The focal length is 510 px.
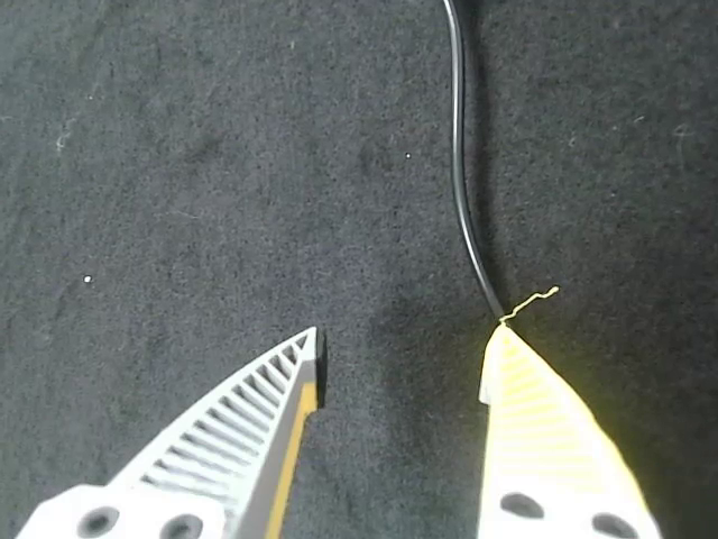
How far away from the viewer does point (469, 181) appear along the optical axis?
0.14 metres

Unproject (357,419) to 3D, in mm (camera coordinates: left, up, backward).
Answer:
(-3, -45, -147)

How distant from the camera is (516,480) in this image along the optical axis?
3.23 inches

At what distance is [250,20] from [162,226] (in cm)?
7.3

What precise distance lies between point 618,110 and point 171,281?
141 mm

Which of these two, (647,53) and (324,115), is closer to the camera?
(647,53)

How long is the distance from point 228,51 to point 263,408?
0.12m

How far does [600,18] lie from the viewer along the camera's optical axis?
0.14m

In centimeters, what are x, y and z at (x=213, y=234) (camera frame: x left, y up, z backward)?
(4.3, 0.9, -16.6)

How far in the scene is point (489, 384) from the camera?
11.0 centimetres

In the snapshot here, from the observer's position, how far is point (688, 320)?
0.12 meters

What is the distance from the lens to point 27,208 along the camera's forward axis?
7.47 inches

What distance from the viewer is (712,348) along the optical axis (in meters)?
0.12

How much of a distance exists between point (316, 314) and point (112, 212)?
8.3 cm

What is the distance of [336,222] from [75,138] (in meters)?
0.10

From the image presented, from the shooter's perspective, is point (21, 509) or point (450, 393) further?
point (21, 509)

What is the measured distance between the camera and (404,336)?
14.5 cm

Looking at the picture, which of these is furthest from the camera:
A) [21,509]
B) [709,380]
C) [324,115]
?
[21,509]

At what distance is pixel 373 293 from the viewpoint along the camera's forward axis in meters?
0.15

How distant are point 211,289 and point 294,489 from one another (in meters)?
0.07

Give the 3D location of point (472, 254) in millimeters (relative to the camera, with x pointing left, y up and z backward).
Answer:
(-34, 2, -140)

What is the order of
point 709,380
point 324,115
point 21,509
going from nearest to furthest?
point 709,380, point 324,115, point 21,509
